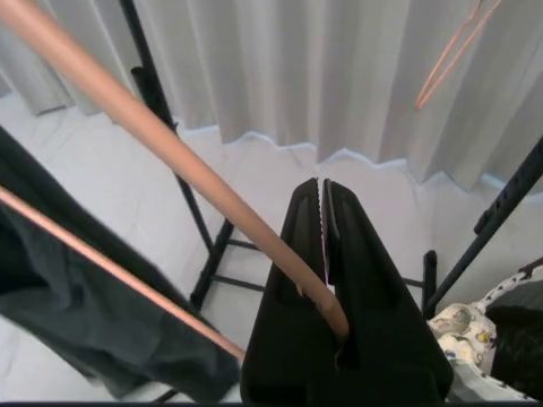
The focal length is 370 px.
Is the point at (479, 278) more remote from the camera than the point at (296, 105)? (yes/no)
No
Is the point at (490, 181) more remote from the camera than the point at (513, 57)? (yes/no)
Yes
Is the point at (317, 65) more remote from the camera than the point at (327, 174)? (yes/no)
No
What's the length of the vector from the point at (296, 105) to the point at (479, 278) in centimeters?
91 cm
Depth estimate for the point at (175, 262), please. [centimeters]
130 cm
